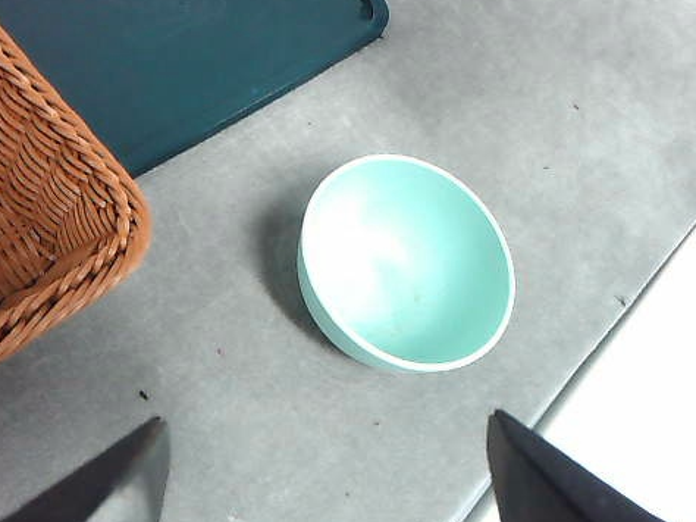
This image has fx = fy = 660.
Q: Work out how far the surface at 281,415 is from the surface at 31,49. [cm] Reply in plain English.
A: Estimated: 24.1 cm.
Q: What is the direct line distance between the surface at 354,308 and the surface at 91,105 (cm)? Reply in plain English.
A: Roughly 18.3 cm.
Q: In this picture, how far from the camera is the surface at 338,285 (cm)? Reply in plain English.
A: 38.2 cm or so.
Q: From the camera, how far is the surface at 31,49 (cm)? Reply in plain English.
A: It's about 36.5 cm away.
